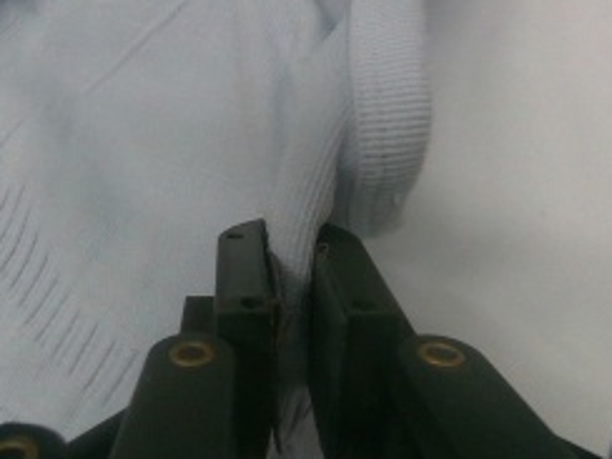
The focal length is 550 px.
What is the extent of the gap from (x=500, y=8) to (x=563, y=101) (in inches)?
1.67

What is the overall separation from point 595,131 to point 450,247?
5.9 cm

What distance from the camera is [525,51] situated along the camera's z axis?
0.627ft

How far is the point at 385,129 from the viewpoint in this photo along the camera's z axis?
96 mm

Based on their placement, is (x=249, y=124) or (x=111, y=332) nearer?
(x=111, y=332)

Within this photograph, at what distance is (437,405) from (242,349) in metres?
0.03

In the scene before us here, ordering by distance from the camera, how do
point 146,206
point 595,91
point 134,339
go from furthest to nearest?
point 595,91, point 146,206, point 134,339

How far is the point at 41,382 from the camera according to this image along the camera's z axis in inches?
4.30

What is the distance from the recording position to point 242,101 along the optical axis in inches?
5.56

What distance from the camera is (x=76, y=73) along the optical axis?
0.16 meters

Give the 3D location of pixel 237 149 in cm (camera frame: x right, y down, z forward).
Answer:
(-1.7, -2.0, 13.5)

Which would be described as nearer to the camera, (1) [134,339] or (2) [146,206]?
(1) [134,339]

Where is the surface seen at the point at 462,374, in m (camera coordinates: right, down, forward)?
(0.019, 0.018, 0.070)

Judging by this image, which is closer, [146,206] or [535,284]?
[146,206]

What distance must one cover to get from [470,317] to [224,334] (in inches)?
3.76

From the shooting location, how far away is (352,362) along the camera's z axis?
77 mm

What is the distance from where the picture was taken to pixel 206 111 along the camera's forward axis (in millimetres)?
144

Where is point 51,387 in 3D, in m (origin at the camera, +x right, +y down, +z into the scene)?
(-0.054, 0.033, 0.108)

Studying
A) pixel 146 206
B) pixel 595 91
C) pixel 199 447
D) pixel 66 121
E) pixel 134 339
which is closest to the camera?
pixel 199 447

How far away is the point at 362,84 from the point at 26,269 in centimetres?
9.2

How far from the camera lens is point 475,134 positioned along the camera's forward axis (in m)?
0.18

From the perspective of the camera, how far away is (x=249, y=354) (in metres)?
0.07

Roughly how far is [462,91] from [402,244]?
0.06 m
